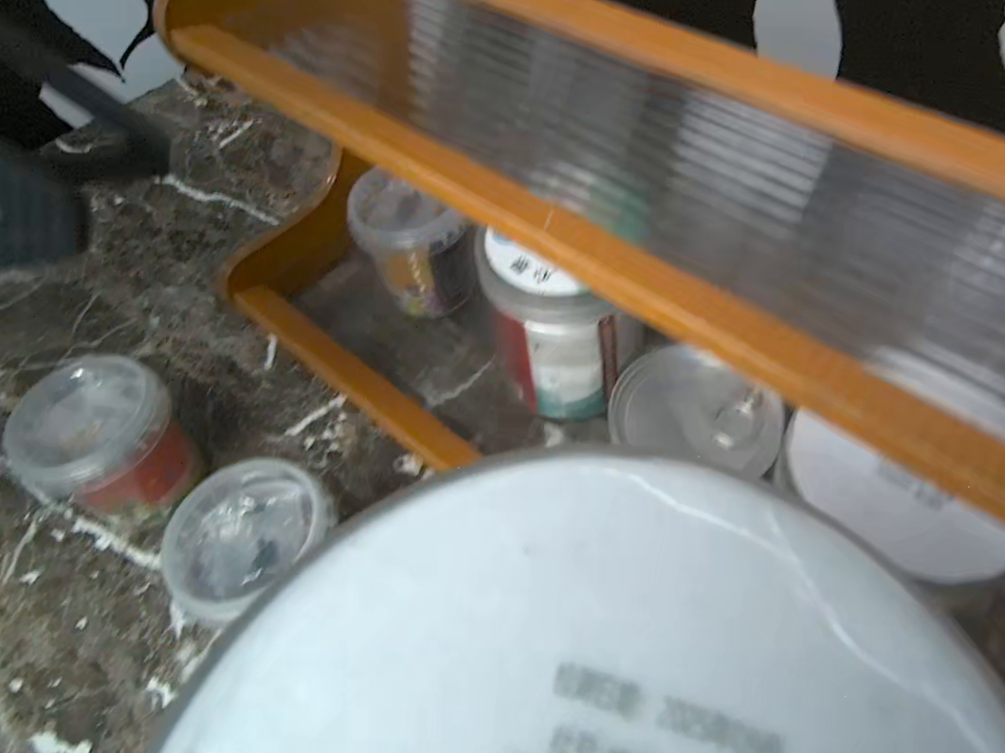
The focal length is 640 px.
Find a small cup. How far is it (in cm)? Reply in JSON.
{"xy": [100, 447], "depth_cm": 30.2}
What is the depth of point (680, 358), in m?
0.289
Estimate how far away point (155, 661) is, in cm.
30.7
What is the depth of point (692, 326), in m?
0.195
